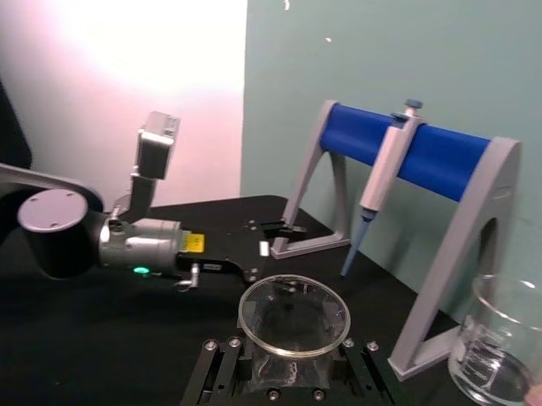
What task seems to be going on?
Robotic handling of lab glassware.
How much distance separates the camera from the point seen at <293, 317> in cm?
17.4 cm
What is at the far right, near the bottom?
It's a clear glass beaker.
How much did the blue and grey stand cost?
The photo can't show what the stand cost.
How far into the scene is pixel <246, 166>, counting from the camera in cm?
110.7 cm
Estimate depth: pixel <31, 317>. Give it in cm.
42.9 cm
